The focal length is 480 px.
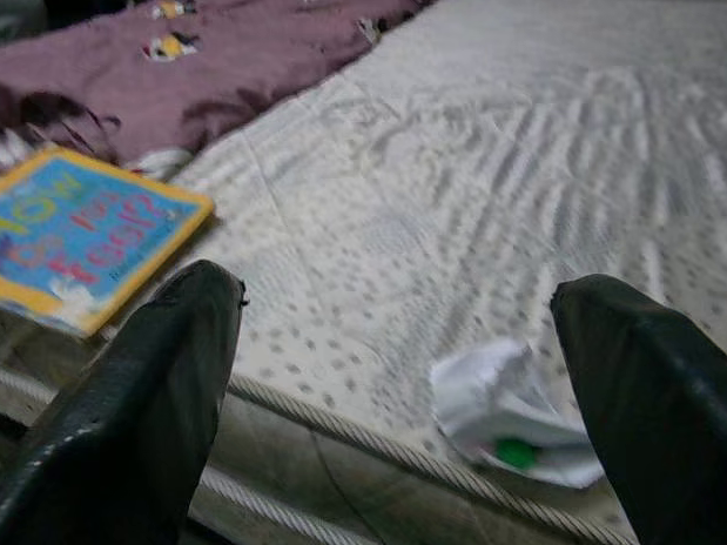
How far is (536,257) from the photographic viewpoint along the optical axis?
0.391m

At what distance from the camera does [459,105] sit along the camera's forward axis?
2.117 feet

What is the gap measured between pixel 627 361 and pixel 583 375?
1.7cm

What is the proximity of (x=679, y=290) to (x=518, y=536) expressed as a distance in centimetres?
23.0

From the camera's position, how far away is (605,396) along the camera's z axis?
0.271 feet

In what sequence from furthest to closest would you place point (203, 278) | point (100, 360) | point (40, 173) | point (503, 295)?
point (40, 173), point (503, 295), point (203, 278), point (100, 360)

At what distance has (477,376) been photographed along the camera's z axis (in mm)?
270

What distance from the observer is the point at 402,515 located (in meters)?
0.267

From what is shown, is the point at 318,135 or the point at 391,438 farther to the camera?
the point at 318,135

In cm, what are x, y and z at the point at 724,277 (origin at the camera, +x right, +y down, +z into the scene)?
(27.8, 0.4, 37.0)

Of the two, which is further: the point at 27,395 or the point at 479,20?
the point at 479,20

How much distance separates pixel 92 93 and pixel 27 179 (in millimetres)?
276

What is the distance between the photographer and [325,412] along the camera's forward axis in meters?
0.288

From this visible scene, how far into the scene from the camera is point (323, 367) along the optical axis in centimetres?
31.1

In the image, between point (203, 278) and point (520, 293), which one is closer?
point (203, 278)

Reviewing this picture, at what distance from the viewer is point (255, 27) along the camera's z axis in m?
0.897

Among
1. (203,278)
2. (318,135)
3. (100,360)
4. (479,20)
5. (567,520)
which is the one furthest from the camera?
(479,20)

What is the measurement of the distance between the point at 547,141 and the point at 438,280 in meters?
0.289

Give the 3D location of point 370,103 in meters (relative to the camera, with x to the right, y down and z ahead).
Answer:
(0.009, -0.232, 0.657)

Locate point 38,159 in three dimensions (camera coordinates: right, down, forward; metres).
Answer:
(-0.309, -0.108, 0.452)

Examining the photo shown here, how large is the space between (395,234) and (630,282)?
0.189 metres

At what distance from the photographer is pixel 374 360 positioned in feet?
1.033

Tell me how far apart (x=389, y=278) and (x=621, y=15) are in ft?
3.243
